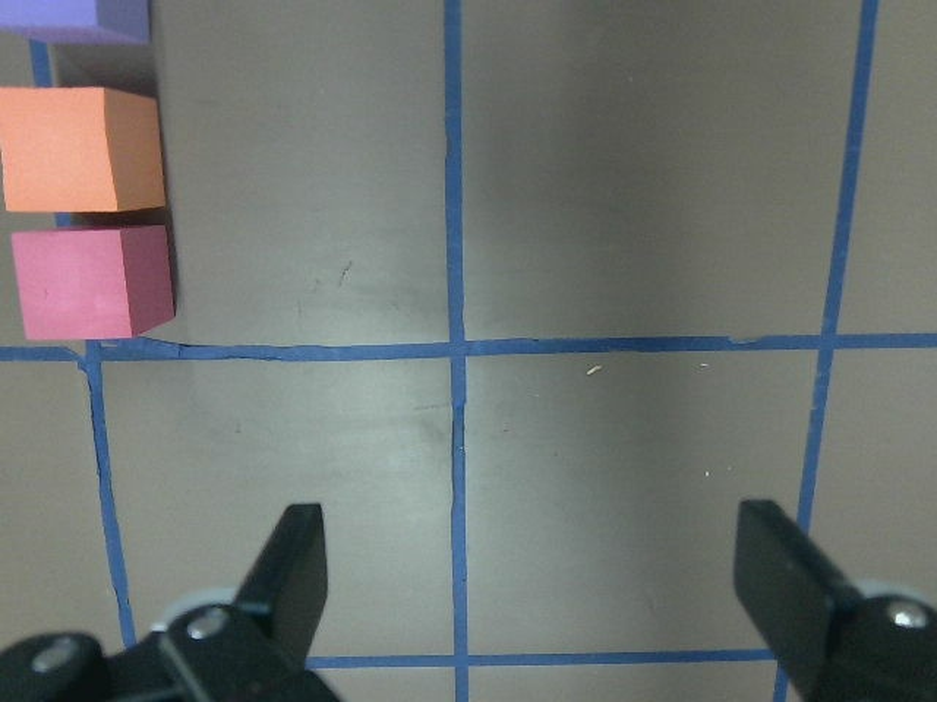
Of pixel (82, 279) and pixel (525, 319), pixel (82, 279) is higher.
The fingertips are 28.6 cm off the table.
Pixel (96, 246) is 5.9 cm above the table.
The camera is 43.0 cm above the table.
